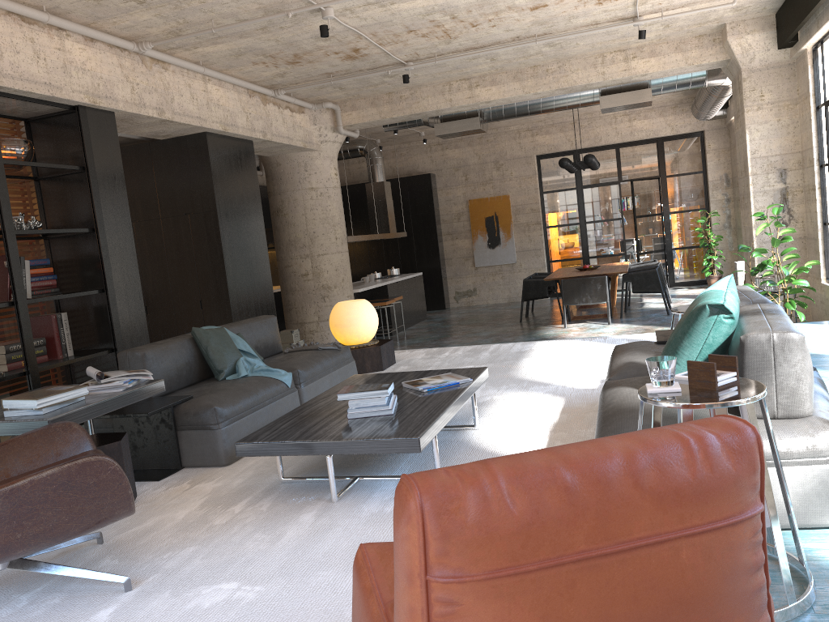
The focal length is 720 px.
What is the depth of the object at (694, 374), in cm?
219.5
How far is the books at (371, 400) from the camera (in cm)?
366.4
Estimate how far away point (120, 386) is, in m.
3.760
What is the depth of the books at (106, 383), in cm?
374.3
